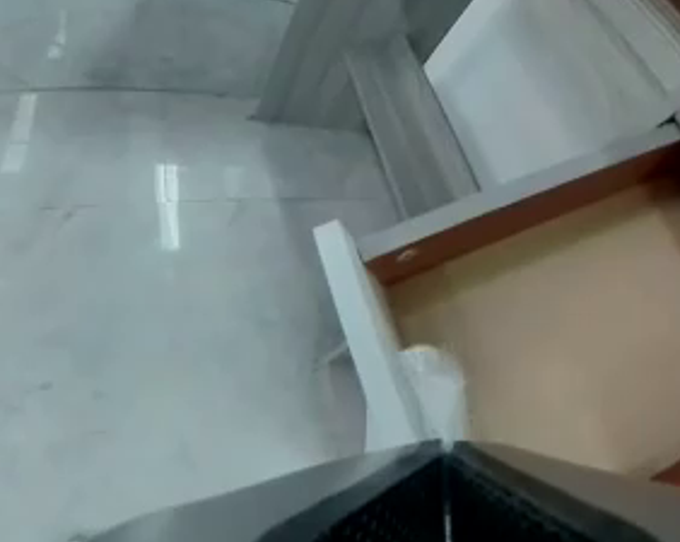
depth at the surface at 382,340: 139mm
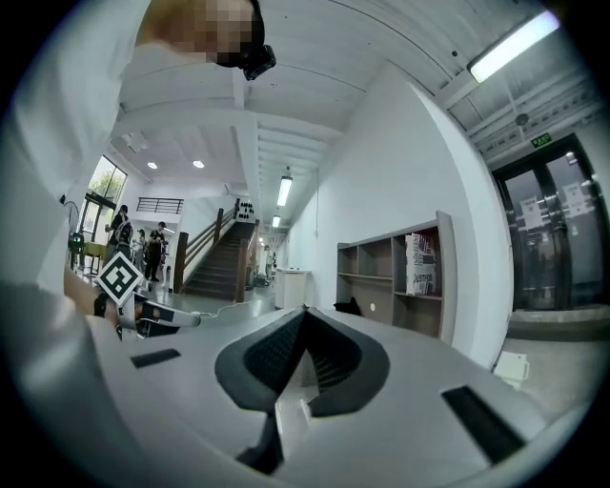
depth at the surface at 295,166: 2585mm
